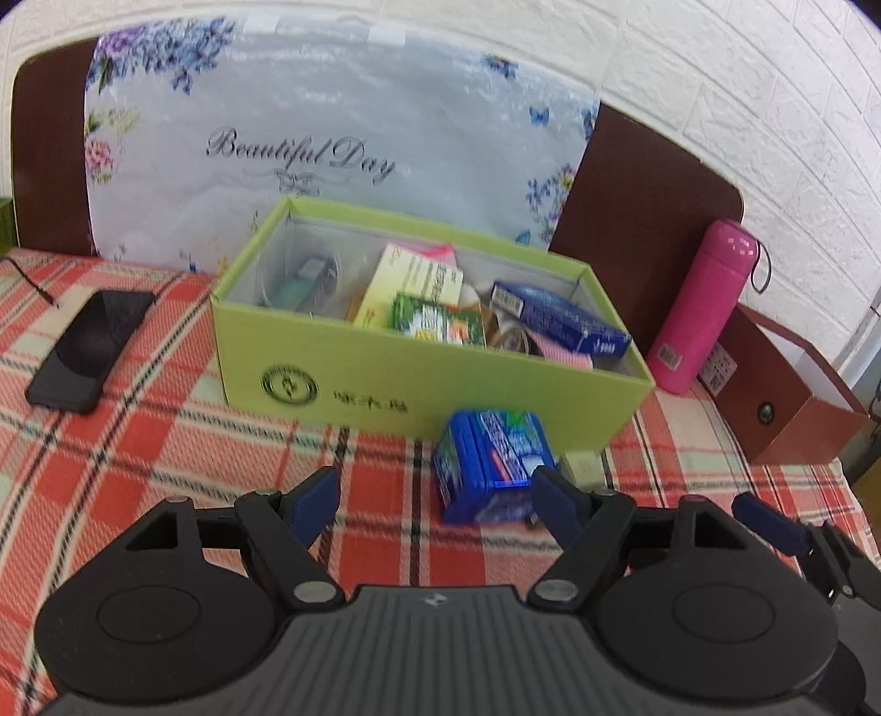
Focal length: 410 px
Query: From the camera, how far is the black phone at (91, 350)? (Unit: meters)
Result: 0.234 m
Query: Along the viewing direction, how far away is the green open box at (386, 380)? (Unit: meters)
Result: 0.234 m
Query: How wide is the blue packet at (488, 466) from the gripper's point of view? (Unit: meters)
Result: 0.072 m
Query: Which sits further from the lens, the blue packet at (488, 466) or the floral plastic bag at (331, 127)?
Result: The floral plastic bag
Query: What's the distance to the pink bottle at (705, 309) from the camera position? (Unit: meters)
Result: 0.350 m
